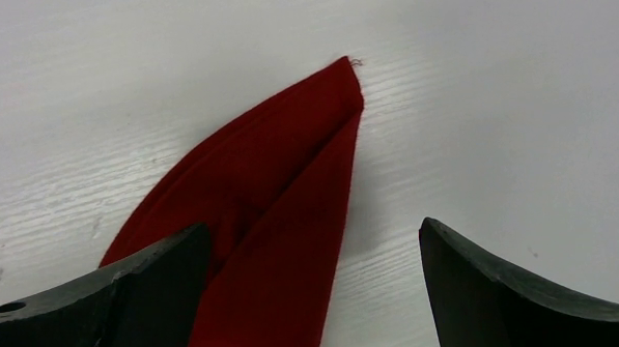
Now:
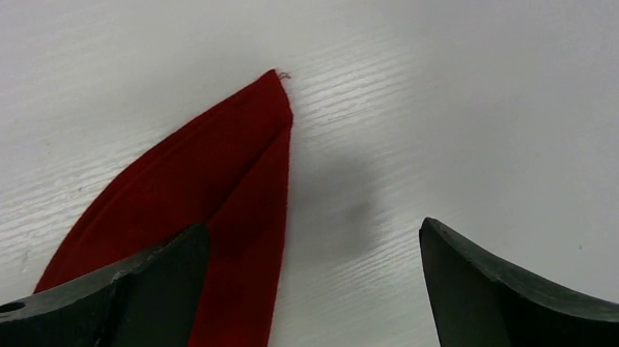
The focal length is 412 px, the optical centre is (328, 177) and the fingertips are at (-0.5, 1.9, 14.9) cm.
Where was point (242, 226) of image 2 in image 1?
[304, 204]
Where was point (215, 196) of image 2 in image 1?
[282, 173]
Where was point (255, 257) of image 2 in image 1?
[313, 236]
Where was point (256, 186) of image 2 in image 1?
[320, 167]
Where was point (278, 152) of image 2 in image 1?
[346, 136]
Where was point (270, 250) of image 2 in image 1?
[326, 230]
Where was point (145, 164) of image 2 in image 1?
[218, 140]
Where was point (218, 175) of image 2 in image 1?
[285, 154]
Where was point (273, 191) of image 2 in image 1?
[334, 172]
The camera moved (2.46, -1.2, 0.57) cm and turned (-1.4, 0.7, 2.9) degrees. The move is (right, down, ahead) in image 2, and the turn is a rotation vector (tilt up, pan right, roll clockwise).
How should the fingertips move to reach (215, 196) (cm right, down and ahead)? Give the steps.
In image 1: (282, 173)
Lens distortion: small
Without the rotation = (282, 173) rotated by (1.4, -0.7, -2.9) degrees = (276, 165)
Parallax in x = 276 - 215 = 61 px
Pixels from centre = 276 - 328 = -52 px
Depth = (focal length × move right - pixels from centre × move ahead) / parallax = (412 × 2.46 - (-52) × 0.57) / 61 = (1013.52 - (-29.64)) / 61 = 1043.16 / 61 = 17.1 cm
Right of the camera = (x - centre x) × depth / focal length = (215 - 328) × 17.1 / 412 = -4.7 cm
Down from the camera = (y - centre y) × depth / focal length = (196 - 177) × 17.1 / 412 = 0.8 cm
Offset = (right, down, depth) - fingertips = (-4.7, 0.8, 17.1) - (-0.5, 1.9, 14.9) = (-4.2, -1.1, 2.2) cm
Between the fingers? no
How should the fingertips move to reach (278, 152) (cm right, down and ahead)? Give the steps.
In image 1: (346, 136)
Lens distortion: small
Without the rotation = (346, 136) rotated by (1.4, -0.7, -2.9) degrees = (339, 125)
Parallax in x = 339 - 278 = 61 px
Pixels from centre = 339 - 328 = 11 px
Depth = (focal length × move right - pixels from centre × move ahead) / parallax = (412 × 2.46 - 11 × 0.57) / 61 = (1013.52 - 6.27) / 61 = 1007.25 / 61 = 16.5 cm
Right of the camera = (x - centre x) × depth / focal length = (278 - 328) × 16.5 / 412 = -2.0 cm
Down from the camera = (y - centre y) × depth / focal length = (152 - 177) × 16.5 / 412 = -1.0 cm
Offset = (right, down, depth) - fingertips = (-2.0, -1.0, 16.5) - (-0.5, 1.9, 14.9) = (-1.5, -2.9, 1.6) cm
Between the fingers? no
